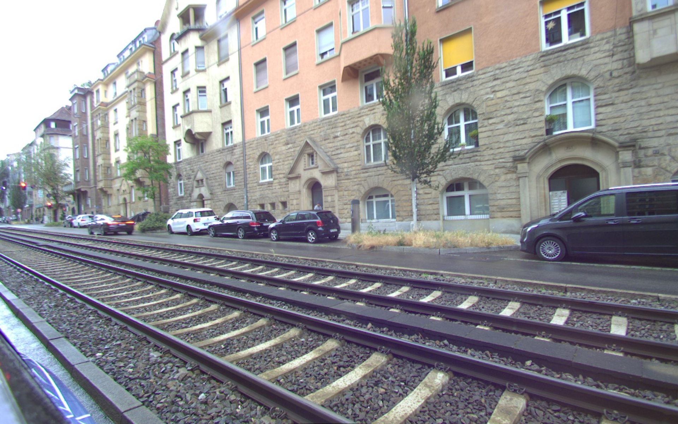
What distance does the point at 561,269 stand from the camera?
9.16 m

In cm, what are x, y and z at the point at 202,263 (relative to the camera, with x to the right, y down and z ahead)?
(-416, 163, 1116)

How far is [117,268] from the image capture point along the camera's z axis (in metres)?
9.75

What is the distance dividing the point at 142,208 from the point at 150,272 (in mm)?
33815

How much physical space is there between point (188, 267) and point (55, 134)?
78182 millimetres

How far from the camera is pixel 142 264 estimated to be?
1015 centimetres

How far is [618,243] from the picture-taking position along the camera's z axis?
8500 mm

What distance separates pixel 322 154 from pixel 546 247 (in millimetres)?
13600

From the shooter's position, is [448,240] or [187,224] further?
[187,224]

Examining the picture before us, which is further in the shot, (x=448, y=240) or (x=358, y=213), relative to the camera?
(x=358, y=213)

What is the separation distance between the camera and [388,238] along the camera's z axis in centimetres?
1285

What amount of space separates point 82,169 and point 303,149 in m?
44.9

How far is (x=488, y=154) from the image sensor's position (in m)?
14.9

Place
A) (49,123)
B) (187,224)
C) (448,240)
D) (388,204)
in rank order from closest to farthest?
(448,240) → (388,204) → (187,224) → (49,123)

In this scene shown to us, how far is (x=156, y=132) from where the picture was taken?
123 feet

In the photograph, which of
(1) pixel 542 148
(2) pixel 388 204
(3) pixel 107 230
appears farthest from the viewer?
(3) pixel 107 230

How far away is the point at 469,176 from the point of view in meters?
15.4

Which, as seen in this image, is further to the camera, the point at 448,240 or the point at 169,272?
the point at 448,240

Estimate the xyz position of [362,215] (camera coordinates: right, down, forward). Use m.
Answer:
(1.61, 0.23, 19.49)

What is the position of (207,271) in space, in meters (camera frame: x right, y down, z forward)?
(-3.26, 1.53, 9.13)

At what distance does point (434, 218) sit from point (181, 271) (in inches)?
457

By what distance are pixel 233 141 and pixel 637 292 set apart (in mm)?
25117

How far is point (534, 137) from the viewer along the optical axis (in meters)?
13.7
